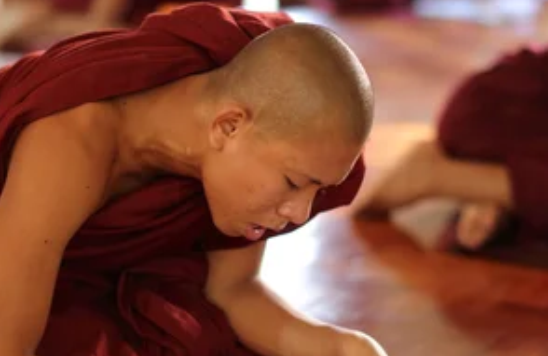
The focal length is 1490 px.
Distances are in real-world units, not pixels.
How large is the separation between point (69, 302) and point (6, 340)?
10.7 inches

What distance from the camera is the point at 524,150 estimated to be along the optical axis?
3111 millimetres

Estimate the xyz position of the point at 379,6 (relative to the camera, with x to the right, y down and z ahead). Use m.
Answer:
(0.49, -0.80, 7.02)

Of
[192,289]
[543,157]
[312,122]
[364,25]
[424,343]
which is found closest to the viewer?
[312,122]

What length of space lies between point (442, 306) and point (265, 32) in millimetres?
1085

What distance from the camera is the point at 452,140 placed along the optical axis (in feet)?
10.6

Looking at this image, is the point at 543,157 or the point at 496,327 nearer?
the point at 496,327

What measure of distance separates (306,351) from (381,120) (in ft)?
8.11

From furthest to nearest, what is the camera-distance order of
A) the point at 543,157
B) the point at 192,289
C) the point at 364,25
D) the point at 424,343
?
the point at 364,25
the point at 543,157
the point at 424,343
the point at 192,289

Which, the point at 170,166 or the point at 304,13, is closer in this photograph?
the point at 170,166

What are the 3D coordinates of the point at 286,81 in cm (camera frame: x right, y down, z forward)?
(1, -10, 161)

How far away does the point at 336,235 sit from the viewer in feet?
10.6

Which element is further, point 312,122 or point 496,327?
point 496,327

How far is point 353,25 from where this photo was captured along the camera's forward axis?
654cm

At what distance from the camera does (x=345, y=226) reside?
3.31 metres

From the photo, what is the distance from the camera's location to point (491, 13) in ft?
22.7

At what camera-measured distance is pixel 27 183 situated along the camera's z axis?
5.55 feet

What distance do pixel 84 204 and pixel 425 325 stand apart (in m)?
1.01

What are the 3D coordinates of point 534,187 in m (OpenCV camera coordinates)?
(0.54, 0.02, 3.07)

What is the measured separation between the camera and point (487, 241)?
3.09 metres

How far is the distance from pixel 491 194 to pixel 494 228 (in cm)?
8

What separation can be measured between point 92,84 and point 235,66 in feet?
0.58

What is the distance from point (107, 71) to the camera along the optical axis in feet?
5.80
